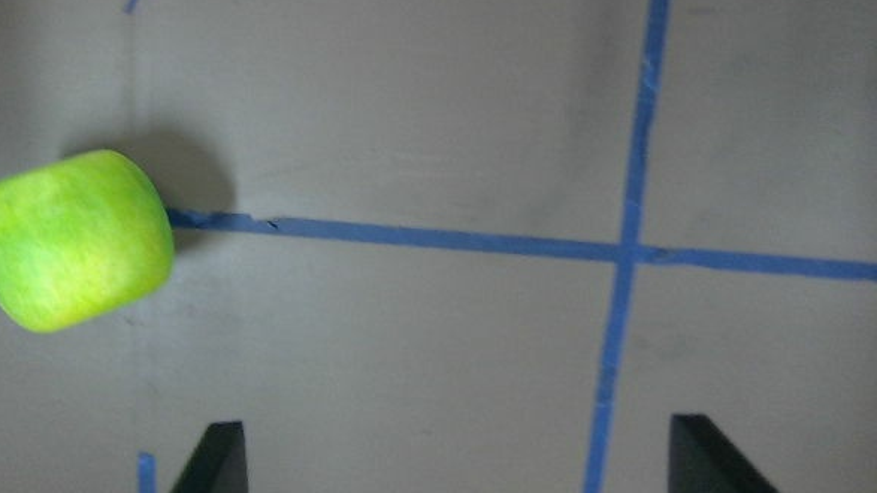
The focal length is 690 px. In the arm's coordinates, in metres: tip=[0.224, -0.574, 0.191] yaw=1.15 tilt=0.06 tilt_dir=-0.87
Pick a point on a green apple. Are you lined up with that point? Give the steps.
Green apple: at (72, 233)
Going straight down, the gripper lands at: (436, 232)
Error right in the picture: about -0.153 m
Error up in the picture: about 0.017 m
Picture right, in the arm's axes = (cos(yaw), sin(yaw)) = (cos(1.15), sin(1.15)) = (0.408, 0.913)
Picture up, in the arm's axes = (-sin(yaw), cos(yaw)) = (-0.913, 0.408)
Move = error right * picture right + error up * picture up = -0.153 * (0.408, 0.913) + 0.017 * (-0.913, 0.408) = (-0.078, -0.133) m
Goal = tip + move = (0.224, -0.574) + (-0.078, -0.133) = (0.146, -0.707) m
Distance to move = sqrt((-0.078)^2 + (-0.133)^2) = 0.154 m
Lined up (within 0.02 m)? 0.154 >= 0.02, so no
